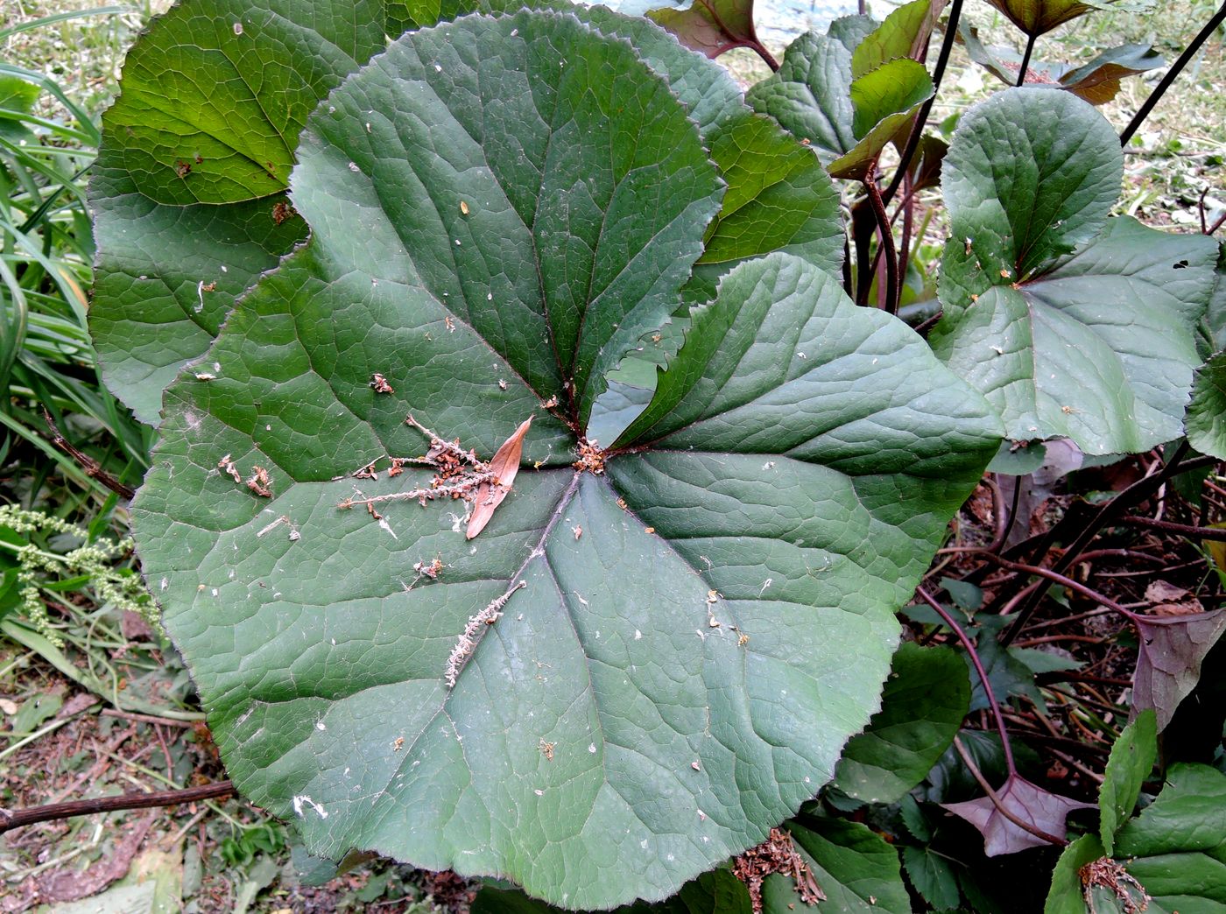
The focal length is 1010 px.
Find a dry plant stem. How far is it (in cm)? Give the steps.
Pixel: (1097, 524)
Opposite edges: (1002, 637), (1186, 448)
Size in pixels = sqrt((1186 - 1002)^2 + (637 - 448)^2) = 264 px
Actual size: about 11.9 cm
Depth = focal length * actual size / size in pixels = 1010 * 11.9 / 264 = 45.5 cm
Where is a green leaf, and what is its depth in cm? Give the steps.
Pixel: (575, 575)
Opposite edges: (465, 24), (612, 905)
Size in pixels = sqrt((612 - 465)^2 + (905 - 24)^2) = 893 px
Actual size: about 28.1 cm
Depth = focal length * actual size / size in pixels = 1010 * 28.1 / 893 = 31.8 cm
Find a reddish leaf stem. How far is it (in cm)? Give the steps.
Pixel: (982, 680)
Opposite edges: (921, 587), (1017, 770)
Size in pixels = sqrt((1017 - 921)^2 + (770 - 587)^2) = 207 px
Actual size: about 9.0 cm
Depth = focal length * actual size / size in pixels = 1010 * 9.0 / 207 = 43.9 cm
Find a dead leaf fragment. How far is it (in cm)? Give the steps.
Pixel: (1020, 807)
Opposite edges: (944, 807), (1093, 807)
Size in pixels = 1093 - 944 = 149 px
Actual size: about 6.1 cm
Depth = focal length * actual size / size in pixels = 1010 * 6.1 / 149 = 41.3 cm
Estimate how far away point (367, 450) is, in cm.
31.6
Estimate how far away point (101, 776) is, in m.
0.532
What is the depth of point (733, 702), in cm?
30.8
